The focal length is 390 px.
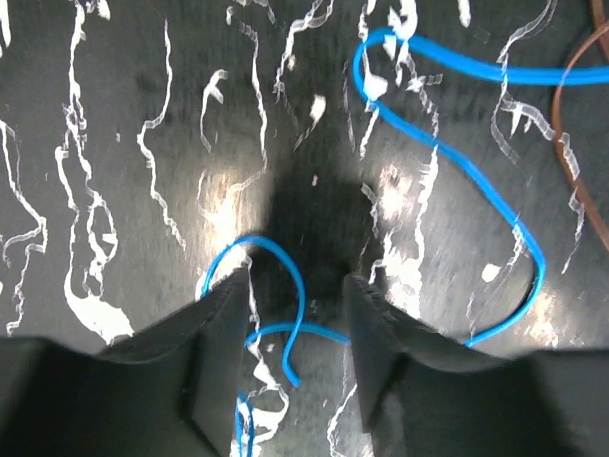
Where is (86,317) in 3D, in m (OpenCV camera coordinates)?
(-0.091, 0.037, 0.160)

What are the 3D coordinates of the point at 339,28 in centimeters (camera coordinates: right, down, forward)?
(1.2, -7.0, 13.6)

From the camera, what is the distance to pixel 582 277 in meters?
0.15

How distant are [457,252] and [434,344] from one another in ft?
0.25

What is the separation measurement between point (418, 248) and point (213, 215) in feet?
0.26

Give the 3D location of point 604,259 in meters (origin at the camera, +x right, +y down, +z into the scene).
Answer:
(0.114, 0.012, 0.146)

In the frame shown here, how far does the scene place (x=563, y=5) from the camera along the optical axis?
131 millimetres

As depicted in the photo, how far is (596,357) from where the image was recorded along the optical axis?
0.113ft

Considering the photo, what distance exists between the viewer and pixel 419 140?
0.14m

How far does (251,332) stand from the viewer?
0.519 ft

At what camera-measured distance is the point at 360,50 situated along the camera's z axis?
0.14 meters

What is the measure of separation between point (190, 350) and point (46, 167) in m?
0.12

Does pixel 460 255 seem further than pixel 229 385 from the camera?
Yes

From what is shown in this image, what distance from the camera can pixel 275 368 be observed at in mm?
161

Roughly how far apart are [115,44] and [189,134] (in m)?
0.04

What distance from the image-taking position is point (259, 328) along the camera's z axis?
6.21 inches

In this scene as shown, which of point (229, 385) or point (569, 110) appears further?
point (569, 110)

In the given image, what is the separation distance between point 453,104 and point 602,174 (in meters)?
0.06

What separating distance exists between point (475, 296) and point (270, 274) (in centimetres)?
8.1

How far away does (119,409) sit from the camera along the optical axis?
0.04m

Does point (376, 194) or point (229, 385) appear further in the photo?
point (376, 194)
